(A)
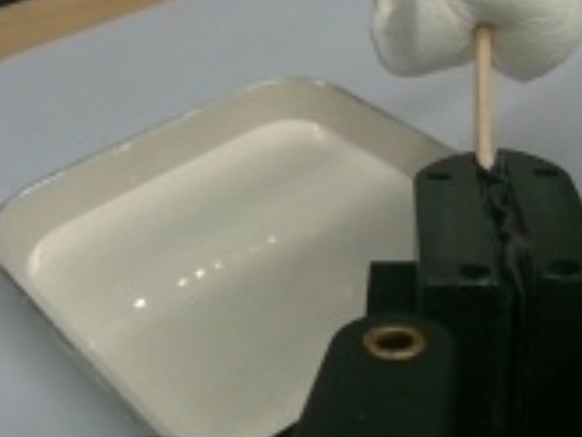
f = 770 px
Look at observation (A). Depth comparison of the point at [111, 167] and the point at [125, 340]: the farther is the point at [111, 167].
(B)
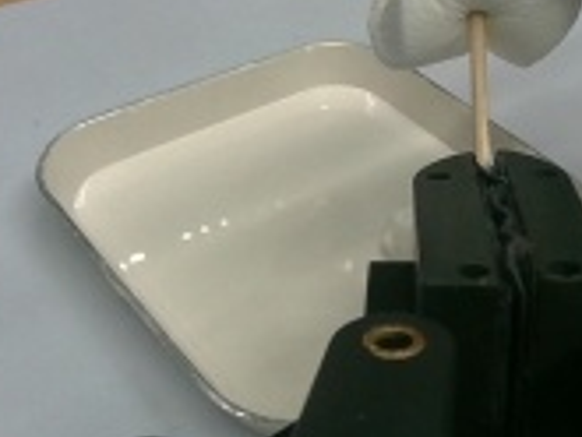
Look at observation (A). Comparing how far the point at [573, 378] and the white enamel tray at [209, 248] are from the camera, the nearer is the point at [573, 378].
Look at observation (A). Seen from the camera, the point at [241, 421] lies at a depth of 22.8 cm.
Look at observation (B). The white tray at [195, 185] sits 28.7 cm from the camera.
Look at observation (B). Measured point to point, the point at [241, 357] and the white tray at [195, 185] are 7.9 cm apart.
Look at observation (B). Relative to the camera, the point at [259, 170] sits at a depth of 29.4 cm.
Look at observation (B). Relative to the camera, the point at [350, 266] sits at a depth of 25.7 cm.
